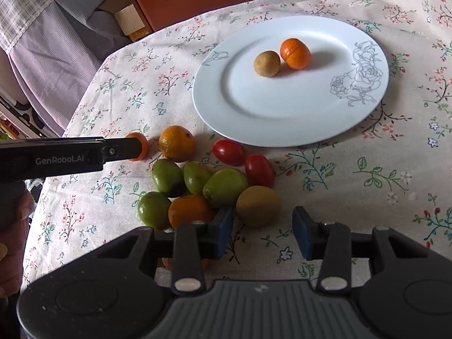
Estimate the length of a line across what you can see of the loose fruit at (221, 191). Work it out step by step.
Physical size ~ 3.2 cm
Opposite edges: (211, 205), (238, 169)
Apparent size = sqrt((238 - 211)**2 + (205 - 169)**2) = 45 px
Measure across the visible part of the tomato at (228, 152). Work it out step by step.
Physical size ~ 2.0 cm
Opposite edges: (224, 163), (233, 141)
Apparent size = sqrt((233 - 224)**2 + (163 - 141)**2) = 24 px
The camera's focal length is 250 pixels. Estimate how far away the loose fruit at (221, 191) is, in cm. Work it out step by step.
Distance = focal length * physical size / apparent size = 250 * 3.2 / 45 = 17.8 cm
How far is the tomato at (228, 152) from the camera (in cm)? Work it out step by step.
Distance = focal length * physical size / apparent size = 250 * 2.0 / 24 = 20.8 cm
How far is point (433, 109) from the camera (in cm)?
18.2
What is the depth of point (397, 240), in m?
0.075
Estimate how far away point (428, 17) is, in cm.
24.3
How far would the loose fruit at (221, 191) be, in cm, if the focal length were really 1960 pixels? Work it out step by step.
Distance = focal length * physical size / apparent size = 1960 * 3.2 / 45 = 139.4 cm
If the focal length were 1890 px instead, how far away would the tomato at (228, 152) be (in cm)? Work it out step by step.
Distance = focal length * physical size / apparent size = 1890 * 2.0 / 24 = 157.5 cm
